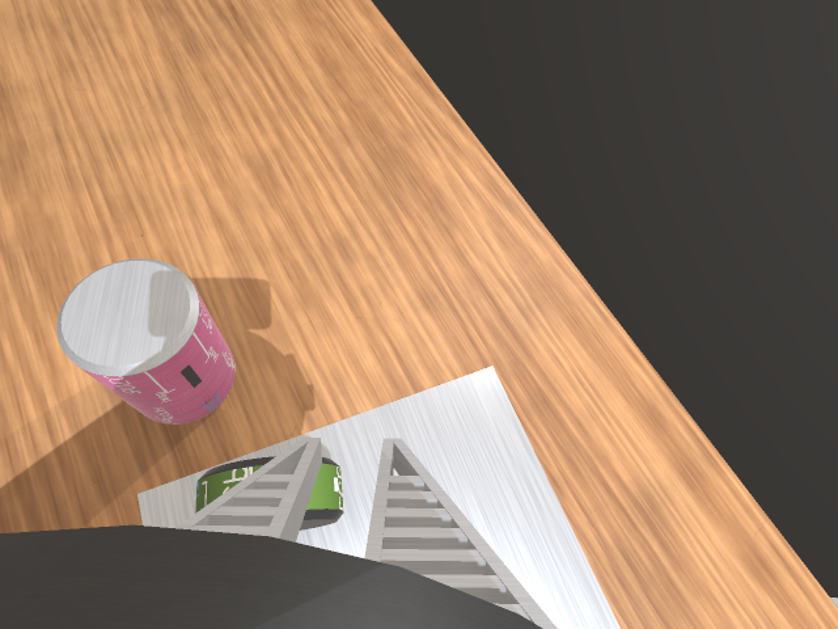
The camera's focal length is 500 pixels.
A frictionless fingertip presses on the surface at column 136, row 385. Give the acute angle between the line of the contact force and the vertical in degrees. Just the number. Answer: 90
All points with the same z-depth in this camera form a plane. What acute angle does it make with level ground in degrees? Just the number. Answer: 28
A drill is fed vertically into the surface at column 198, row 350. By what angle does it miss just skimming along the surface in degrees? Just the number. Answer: 0
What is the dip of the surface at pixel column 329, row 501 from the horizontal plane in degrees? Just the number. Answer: 57
